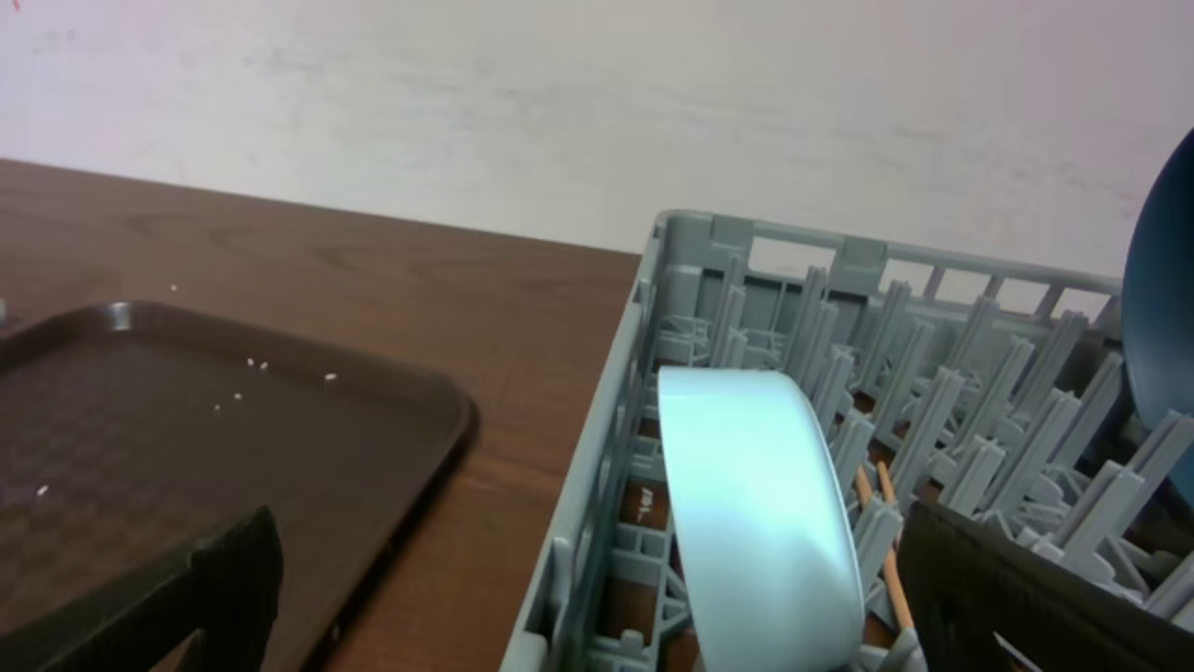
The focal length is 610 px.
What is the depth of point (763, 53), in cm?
51.8
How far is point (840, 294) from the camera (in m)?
0.44
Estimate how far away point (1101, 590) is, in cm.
6.5
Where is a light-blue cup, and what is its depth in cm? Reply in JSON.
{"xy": [756, 504], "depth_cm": 17.5}
